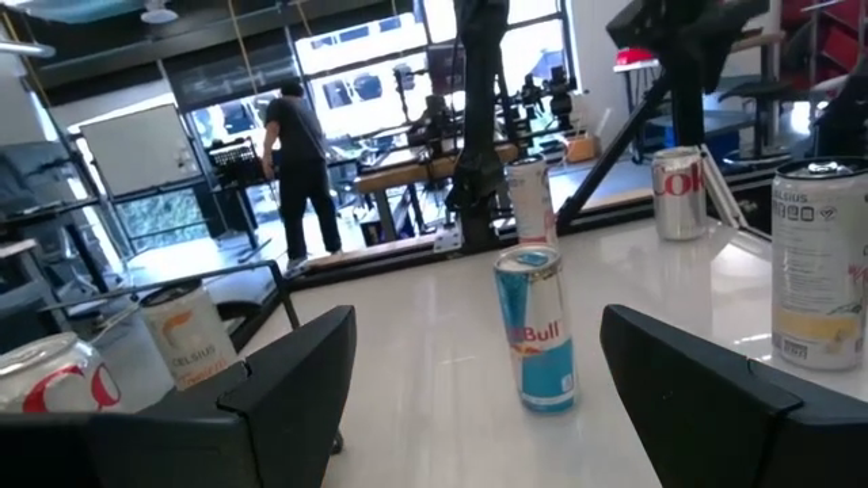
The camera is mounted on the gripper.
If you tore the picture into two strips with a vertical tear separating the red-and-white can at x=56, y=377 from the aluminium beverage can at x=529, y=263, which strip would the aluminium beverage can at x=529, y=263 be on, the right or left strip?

right

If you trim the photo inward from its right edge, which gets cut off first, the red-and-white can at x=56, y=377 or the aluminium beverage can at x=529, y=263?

the aluminium beverage can

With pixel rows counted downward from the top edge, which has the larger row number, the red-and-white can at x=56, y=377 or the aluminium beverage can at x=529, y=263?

the red-and-white can

